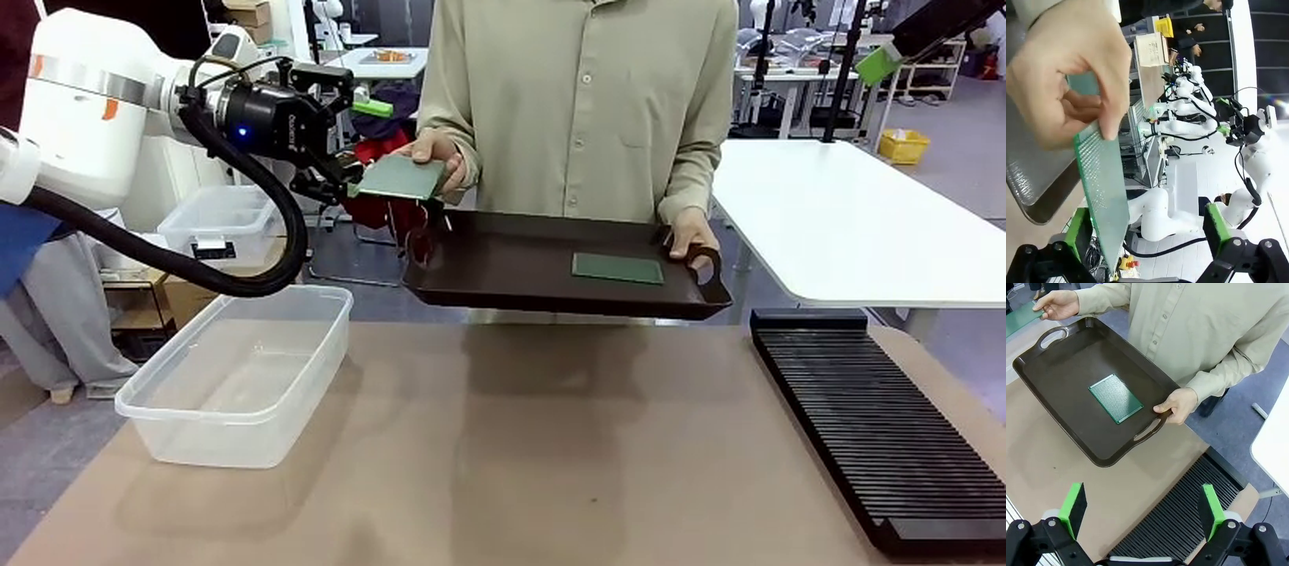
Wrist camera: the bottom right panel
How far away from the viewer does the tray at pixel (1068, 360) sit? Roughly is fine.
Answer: 55 cm.
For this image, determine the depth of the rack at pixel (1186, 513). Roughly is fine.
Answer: 58 cm.
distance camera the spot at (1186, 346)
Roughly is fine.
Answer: 56 cm.
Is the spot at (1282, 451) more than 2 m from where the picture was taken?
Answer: No.
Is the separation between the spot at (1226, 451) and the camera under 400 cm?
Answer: Yes.
